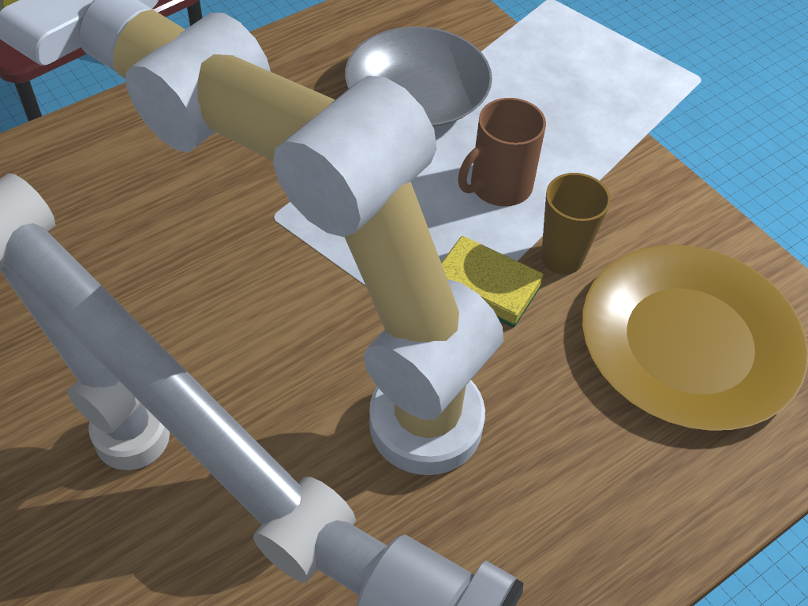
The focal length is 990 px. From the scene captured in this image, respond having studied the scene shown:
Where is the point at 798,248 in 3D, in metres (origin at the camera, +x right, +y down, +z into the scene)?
(0.889, -0.122, 2.233)

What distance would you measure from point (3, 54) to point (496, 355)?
1269 mm

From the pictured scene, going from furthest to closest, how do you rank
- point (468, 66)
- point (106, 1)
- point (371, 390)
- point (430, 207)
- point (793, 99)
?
point (793, 99) > point (468, 66) > point (430, 207) > point (371, 390) > point (106, 1)

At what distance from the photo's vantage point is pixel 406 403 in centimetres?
87.7

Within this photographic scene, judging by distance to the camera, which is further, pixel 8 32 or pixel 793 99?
pixel 793 99

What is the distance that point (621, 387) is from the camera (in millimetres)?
1007

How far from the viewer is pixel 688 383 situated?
1.027 m

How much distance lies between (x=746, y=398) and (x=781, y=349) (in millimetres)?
76

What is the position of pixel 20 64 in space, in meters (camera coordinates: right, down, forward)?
(-0.706, -0.440, 1.826)

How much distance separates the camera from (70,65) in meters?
2.508

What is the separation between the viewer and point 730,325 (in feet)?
3.521

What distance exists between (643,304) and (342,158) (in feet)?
1.634

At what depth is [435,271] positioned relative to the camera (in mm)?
810

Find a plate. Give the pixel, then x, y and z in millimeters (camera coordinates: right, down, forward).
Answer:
(695, 337), at (312, 37, 1062)

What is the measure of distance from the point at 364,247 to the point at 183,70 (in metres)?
0.218

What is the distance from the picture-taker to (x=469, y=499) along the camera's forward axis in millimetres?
946

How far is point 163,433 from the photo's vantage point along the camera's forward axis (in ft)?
3.110

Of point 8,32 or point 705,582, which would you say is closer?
point 8,32

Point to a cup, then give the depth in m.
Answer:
[569, 232], 1.042 m
